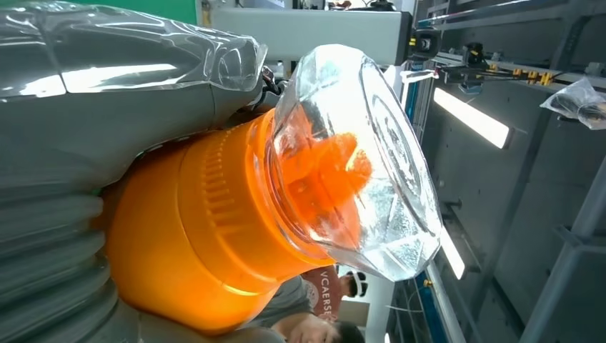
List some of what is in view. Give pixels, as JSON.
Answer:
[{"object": "faceted cap", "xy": [356, 157]}, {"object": "bottle", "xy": [207, 235]}]

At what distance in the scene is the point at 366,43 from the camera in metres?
1.078
